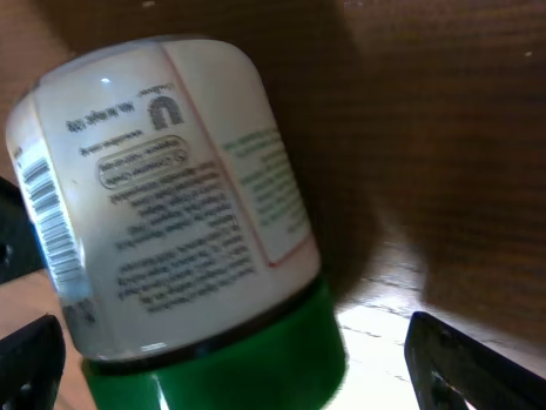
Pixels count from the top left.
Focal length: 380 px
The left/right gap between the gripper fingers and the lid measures 0.008 m right.
